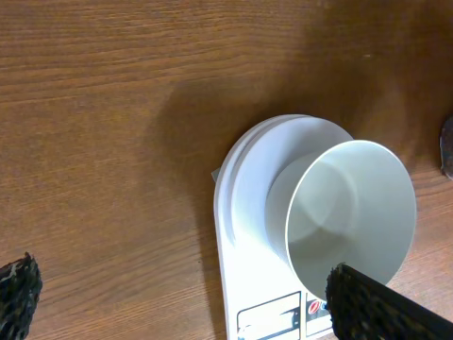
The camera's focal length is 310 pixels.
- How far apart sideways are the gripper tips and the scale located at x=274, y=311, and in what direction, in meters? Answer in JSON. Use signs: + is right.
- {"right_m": 0.078}
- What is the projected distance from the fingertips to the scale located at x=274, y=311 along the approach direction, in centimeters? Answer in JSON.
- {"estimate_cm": 12.4}
